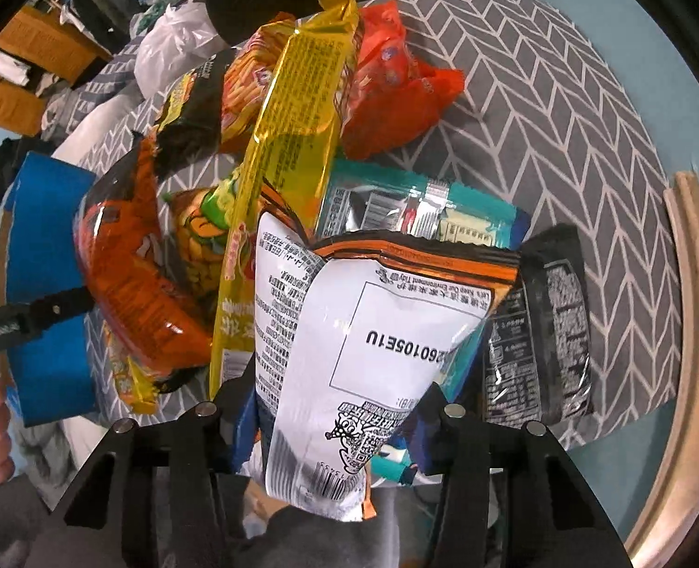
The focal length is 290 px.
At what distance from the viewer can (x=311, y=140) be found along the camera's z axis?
9.3 centimetres

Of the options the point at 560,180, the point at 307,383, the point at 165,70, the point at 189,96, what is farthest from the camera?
the point at 165,70

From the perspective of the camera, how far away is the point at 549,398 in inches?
4.03

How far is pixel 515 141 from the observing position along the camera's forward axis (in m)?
0.135

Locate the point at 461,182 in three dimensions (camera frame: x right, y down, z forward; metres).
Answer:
(0.062, -0.056, 0.143)

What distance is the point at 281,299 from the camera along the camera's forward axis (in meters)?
0.075

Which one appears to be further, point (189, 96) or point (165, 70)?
point (165, 70)

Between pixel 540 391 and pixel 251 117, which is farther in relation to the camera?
pixel 251 117

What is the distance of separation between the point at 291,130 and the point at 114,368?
21.7 cm

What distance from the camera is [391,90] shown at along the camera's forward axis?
122 mm

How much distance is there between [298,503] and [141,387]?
0.156 meters

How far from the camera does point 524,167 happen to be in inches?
5.27

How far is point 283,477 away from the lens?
8.1cm

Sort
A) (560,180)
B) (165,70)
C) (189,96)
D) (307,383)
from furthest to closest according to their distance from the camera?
(165,70) → (189,96) → (560,180) → (307,383)

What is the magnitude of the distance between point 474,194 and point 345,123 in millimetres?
77

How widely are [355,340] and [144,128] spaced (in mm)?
316

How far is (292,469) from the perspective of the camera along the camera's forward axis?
7.9cm

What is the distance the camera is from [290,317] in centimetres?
7.3

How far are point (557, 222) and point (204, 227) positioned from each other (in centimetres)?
19.4

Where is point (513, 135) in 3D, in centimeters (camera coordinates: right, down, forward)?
(10.0, -8.8, 13.5)

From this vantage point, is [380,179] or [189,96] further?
[189,96]

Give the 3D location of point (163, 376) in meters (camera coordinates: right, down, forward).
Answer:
(-0.129, 0.065, 0.162)
